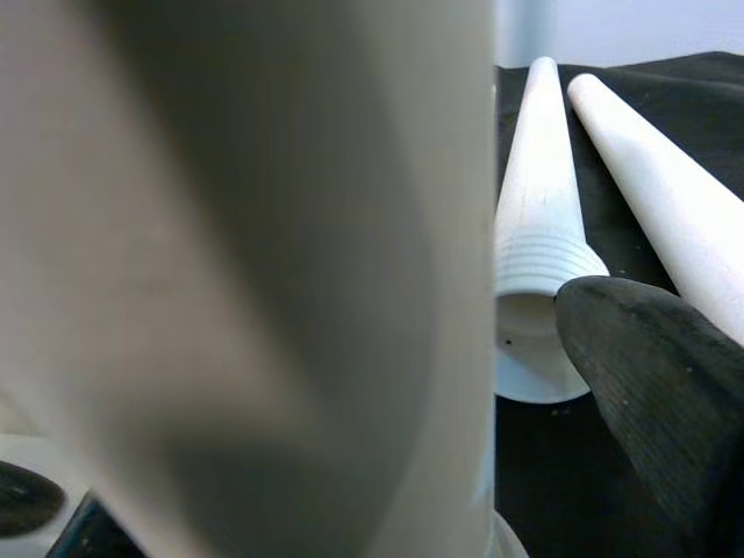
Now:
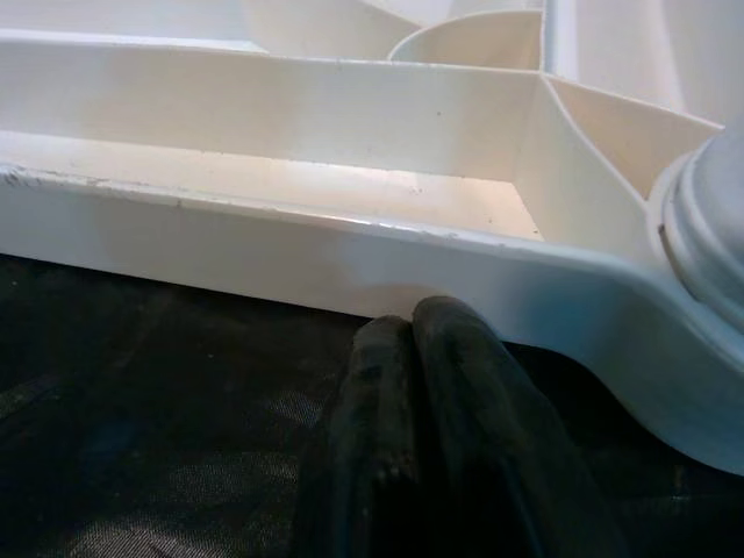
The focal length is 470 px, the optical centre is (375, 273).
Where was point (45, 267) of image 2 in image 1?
out of view
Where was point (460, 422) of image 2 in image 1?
on the gripper
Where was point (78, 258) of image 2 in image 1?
out of view
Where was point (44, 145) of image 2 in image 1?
out of view
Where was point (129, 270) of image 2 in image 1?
out of view
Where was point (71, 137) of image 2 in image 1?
out of view
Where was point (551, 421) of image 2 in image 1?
on the gripper
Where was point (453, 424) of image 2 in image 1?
on the gripper
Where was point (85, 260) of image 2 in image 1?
out of view
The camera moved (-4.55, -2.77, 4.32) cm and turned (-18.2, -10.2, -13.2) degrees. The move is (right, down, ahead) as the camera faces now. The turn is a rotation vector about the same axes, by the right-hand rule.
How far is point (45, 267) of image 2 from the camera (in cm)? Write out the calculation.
In image 1: out of view, so can't triangulate
Estimated depth ≈ 12.5 cm
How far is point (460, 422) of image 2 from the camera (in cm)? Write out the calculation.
In image 1: it moves with the camera, so can't triangulate
Estimated depth ≈ 6.0 cm
